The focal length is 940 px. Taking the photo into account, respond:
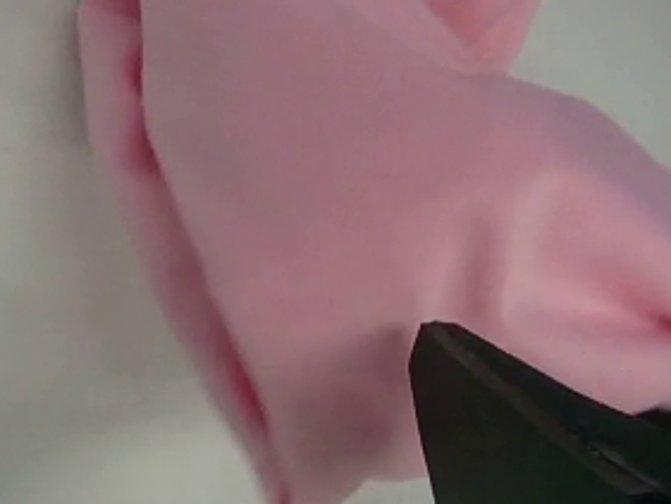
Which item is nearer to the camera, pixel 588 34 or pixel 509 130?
pixel 509 130

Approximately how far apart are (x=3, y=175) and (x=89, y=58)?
0.041 meters

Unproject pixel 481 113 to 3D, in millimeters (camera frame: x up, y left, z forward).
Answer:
(25, -26, 177)

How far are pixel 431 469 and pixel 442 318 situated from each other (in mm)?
35

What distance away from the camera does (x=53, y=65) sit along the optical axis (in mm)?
254

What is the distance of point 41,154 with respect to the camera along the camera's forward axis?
255 mm

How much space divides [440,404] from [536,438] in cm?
3.6

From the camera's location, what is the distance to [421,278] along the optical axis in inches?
6.75

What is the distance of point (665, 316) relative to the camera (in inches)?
7.53

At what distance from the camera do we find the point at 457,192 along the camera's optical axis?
0.563 ft

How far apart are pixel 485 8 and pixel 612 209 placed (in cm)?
18.1

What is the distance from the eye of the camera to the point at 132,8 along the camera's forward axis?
0.833ft

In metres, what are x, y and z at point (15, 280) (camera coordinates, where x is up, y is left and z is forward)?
(-0.008, 0.090, 0.254)

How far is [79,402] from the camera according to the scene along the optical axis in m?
0.275

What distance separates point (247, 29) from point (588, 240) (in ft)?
0.295

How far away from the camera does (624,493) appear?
0.085 metres

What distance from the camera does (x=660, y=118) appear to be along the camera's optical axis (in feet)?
1.685

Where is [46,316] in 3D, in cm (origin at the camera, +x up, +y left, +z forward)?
(-1.9, 8.4, 26.3)

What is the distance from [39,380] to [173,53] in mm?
107
